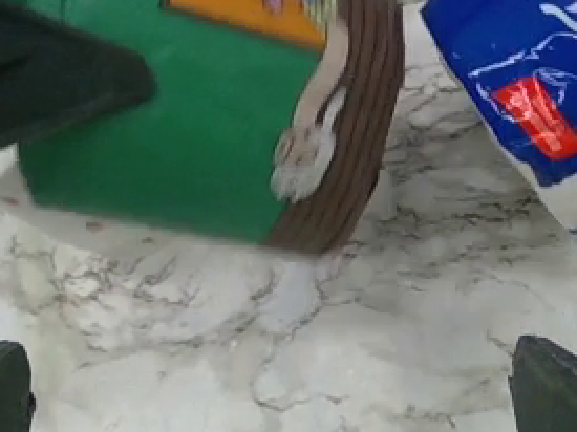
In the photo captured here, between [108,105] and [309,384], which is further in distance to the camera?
[309,384]

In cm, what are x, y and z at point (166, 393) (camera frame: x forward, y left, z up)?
(44.8, 6.6, -9.7)

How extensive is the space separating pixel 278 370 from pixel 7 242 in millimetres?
280

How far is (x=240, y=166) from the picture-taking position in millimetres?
268

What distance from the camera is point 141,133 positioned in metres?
0.261

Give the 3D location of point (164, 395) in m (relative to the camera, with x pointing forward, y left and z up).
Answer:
(0.447, 0.068, -0.098)

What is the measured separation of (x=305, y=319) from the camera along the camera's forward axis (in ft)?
1.348

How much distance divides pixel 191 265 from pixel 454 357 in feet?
0.582

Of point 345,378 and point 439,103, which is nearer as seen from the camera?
point 345,378

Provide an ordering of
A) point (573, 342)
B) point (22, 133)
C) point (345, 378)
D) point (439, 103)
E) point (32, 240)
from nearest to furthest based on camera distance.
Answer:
point (22, 133) < point (573, 342) < point (345, 378) < point (439, 103) < point (32, 240)

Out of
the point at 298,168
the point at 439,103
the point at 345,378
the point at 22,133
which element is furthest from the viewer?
the point at 439,103

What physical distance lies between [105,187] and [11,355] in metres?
0.138

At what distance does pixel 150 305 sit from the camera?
482 mm

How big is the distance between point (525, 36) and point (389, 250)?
0.150 meters

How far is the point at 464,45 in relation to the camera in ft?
0.926

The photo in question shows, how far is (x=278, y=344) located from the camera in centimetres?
41.5

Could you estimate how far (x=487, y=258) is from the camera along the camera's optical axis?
36.4 cm

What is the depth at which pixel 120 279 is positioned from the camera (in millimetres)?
506

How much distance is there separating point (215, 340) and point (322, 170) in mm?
195

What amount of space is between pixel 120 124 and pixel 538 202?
0.192 meters

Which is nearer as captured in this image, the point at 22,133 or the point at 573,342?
the point at 22,133

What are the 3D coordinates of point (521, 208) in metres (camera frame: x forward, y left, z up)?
(0.364, -0.103, 0.003)

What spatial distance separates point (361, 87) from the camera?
0.869 ft
